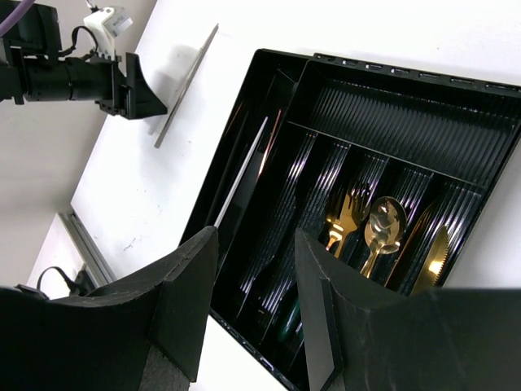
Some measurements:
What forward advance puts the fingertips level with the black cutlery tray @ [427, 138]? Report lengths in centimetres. 16.5 cm
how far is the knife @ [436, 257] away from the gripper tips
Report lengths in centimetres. 21.6 cm
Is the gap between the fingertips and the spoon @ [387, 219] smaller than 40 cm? Yes
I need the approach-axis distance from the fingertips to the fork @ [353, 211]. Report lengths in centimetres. 11.8 cm
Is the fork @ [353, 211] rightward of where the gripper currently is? Yes
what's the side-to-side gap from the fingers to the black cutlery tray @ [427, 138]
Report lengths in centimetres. Right by 16.5 cm
